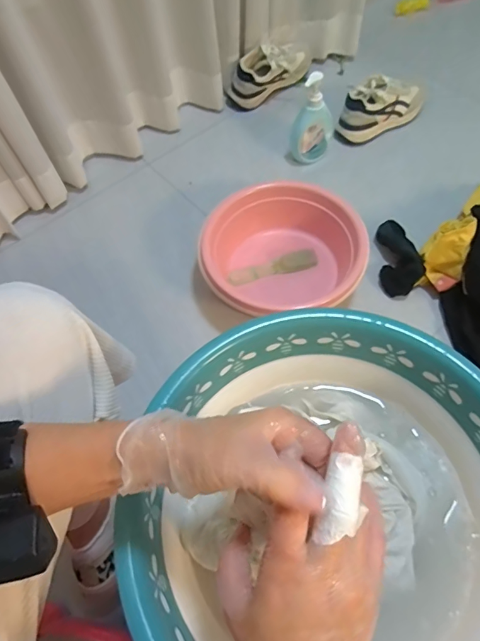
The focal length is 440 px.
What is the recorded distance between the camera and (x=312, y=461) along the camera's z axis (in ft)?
0.908

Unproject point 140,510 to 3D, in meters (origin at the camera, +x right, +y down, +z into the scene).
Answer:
(-0.086, 0.163, 0.382)

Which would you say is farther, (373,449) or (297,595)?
(373,449)

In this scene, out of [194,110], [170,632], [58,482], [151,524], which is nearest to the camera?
[58,482]

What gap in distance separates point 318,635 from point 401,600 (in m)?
0.223

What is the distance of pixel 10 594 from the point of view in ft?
1.132

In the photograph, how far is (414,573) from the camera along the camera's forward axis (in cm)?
42.7

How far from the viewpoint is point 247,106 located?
122.7 centimetres

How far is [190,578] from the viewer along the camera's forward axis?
441mm

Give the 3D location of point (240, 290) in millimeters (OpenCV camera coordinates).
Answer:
(2, -63, 932)

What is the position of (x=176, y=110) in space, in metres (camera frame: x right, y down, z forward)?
(-0.165, -0.542, 1.148)

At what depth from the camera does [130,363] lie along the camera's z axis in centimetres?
56.5

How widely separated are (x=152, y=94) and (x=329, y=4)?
559 mm

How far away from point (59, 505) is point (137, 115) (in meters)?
1.097

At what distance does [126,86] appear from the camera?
110.8 cm

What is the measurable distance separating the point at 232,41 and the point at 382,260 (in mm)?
719

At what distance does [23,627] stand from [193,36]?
1.233m

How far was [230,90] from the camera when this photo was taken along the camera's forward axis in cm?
121.8

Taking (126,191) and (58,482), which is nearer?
(58,482)

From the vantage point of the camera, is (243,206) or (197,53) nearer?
(243,206)

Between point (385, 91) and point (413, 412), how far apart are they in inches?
35.24

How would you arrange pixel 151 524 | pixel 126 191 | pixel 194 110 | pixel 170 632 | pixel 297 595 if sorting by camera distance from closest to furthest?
pixel 297 595
pixel 170 632
pixel 151 524
pixel 126 191
pixel 194 110

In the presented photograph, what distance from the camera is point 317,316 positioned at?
466mm
